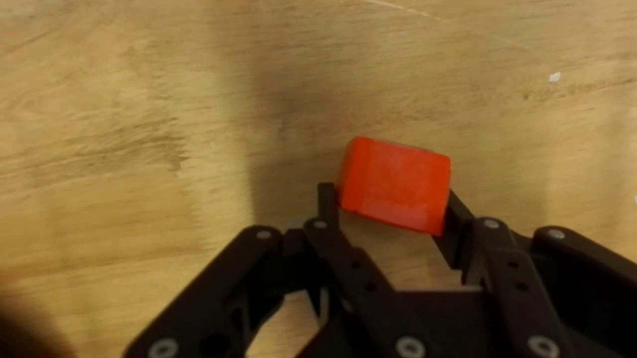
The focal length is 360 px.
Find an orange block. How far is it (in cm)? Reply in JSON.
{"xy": [395, 186], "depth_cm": 14.1}
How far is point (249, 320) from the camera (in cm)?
10.4
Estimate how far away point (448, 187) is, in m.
0.143
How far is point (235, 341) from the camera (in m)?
0.081
